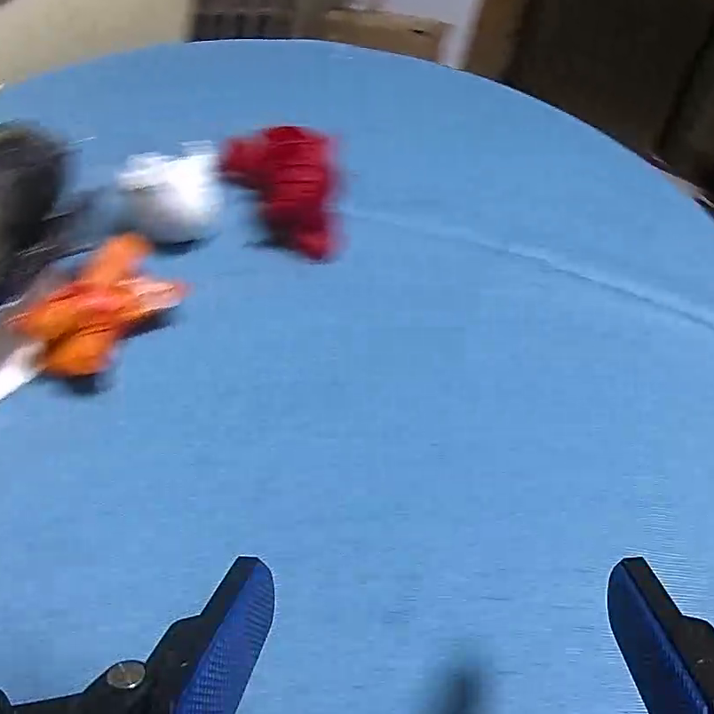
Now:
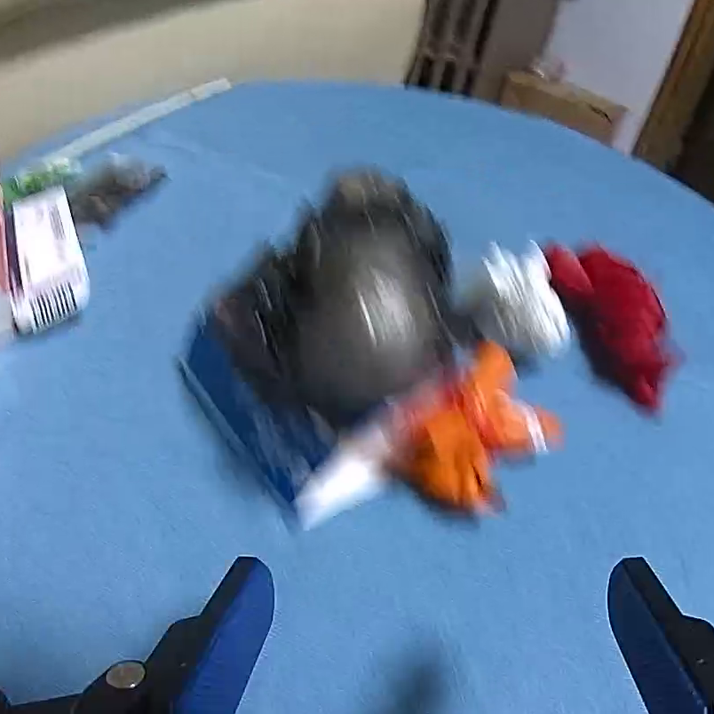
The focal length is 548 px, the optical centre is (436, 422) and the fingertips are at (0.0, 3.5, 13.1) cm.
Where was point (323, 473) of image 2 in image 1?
out of view
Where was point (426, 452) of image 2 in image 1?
[52, 337]
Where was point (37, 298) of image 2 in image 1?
out of view
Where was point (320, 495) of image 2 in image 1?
out of view
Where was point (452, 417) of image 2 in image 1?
[70, 302]
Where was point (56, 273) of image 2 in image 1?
out of view
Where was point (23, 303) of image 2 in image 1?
out of view
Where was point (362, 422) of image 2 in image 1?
out of view
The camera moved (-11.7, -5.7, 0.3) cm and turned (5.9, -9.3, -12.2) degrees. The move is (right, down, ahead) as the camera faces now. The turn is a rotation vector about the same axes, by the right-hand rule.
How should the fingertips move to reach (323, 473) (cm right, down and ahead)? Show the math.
Same point in image 1: out of view, so can't triangulate
Estimated depth ≈ 19.2 cm
Right of the camera = (x - centre x) × depth / focal length = (323 - 436) × 19.2 / 548 = -4.0 cm
Down from the camera = (y - centre y) × depth / focal length = (473 - 422) × 19.2 / 548 = 1.8 cm
Offset = (right, down, depth) - fingertips = (-4.0, 1.8, 19.2) - (0.0, 3.5, 13.1) = (-4.0, -1.7, 6.1) cm
Between the fingers? no
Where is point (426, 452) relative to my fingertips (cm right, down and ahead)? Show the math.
Same point in image 1: (52, 337)
Lens distortion: too large to triangulate
Estimated depth ≈ 21.3 cm
Right of the camera = (x - centre x) × depth / focal length = (426 - 436) × 21.3 / 548 = -0.4 cm
Down from the camera = (y - centre y) × depth / focal length = (452 - 422) × 21.3 / 548 = 1.2 cm
Offset = (right, down, depth) - fingertips = (-0.4, 1.2, 21.3) - (0.0, 3.5, 13.1) = (-0.4, -2.3, 8.2) cm
Between the fingers? no
